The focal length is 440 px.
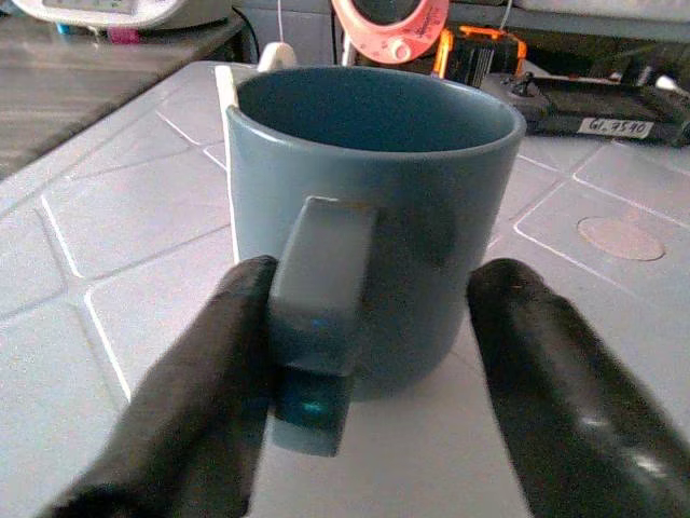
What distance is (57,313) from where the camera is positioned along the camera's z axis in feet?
0.525

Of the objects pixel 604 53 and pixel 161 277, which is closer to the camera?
pixel 161 277

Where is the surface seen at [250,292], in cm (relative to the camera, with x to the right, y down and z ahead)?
(-1.6, 0.7, 7.7)

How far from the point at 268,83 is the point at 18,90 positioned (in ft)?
1.161

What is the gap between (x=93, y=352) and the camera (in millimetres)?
146

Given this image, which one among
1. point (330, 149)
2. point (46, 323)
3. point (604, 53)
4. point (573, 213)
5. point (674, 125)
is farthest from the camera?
point (604, 53)

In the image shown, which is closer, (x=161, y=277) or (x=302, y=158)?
(x=302, y=158)

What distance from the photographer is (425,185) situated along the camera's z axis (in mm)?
96

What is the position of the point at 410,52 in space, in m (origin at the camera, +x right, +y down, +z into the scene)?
(0.075, -0.221, 0.482)

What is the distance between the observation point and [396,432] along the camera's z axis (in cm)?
12.6

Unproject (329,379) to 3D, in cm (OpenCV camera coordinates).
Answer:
(-0.2, 2.3, 7.9)

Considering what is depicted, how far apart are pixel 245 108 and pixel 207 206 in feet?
0.355

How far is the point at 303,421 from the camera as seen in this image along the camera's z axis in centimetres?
8.3

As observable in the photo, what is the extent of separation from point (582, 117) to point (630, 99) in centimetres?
7.8

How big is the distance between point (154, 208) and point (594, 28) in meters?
0.524

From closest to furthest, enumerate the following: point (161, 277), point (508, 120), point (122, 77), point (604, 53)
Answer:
point (508, 120)
point (161, 277)
point (122, 77)
point (604, 53)

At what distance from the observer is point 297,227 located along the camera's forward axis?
89mm

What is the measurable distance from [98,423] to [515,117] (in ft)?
0.481

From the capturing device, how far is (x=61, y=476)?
0.112 meters

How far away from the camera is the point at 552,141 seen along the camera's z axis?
0.361 metres

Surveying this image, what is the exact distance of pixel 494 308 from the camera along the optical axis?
0.083 meters

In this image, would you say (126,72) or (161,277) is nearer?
(161,277)

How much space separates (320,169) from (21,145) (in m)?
0.284
